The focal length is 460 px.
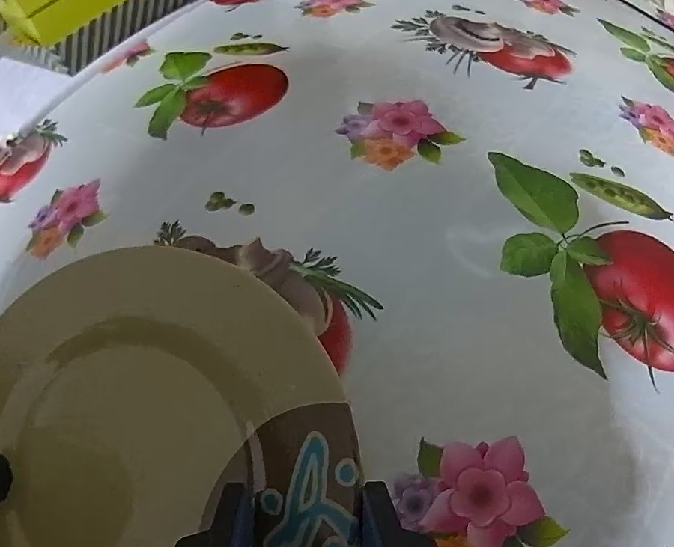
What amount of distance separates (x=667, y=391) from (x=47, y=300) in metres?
0.232

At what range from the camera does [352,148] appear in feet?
0.724

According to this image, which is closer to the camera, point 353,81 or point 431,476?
point 431,476

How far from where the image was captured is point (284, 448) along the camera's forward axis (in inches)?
4.59

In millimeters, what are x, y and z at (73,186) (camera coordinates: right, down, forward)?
(-151, -59, 238)

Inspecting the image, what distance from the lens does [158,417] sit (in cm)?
12.9

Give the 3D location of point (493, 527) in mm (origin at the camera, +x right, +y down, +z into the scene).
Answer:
(52, 78, 125)

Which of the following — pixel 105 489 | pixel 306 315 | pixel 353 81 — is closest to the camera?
pixel 105 489

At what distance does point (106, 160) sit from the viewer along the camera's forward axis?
0.245 metres

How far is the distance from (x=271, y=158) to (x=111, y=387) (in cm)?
13.5

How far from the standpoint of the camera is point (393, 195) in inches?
7.92

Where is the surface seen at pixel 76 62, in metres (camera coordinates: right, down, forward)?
(-0.212, -0.197, 0.324)

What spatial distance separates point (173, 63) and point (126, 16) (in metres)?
0.113

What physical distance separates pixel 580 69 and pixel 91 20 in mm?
371

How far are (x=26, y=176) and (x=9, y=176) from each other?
2.0 centimetres

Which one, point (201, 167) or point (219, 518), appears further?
point (201, 167)

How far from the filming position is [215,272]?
13.7 centimetres

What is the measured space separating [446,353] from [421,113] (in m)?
0.135

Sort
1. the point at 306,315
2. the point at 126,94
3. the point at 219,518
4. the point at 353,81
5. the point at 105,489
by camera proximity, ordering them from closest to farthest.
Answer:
1. the point at 219,518
2. the point at 105,489
3. the point at 306,315
4. the point at 353,81
5. the point at 126,94

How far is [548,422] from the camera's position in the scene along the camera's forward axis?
142 mm

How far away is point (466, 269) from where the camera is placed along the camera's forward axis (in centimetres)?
17.8

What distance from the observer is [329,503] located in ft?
0.349

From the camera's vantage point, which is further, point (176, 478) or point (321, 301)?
point (321, 301)
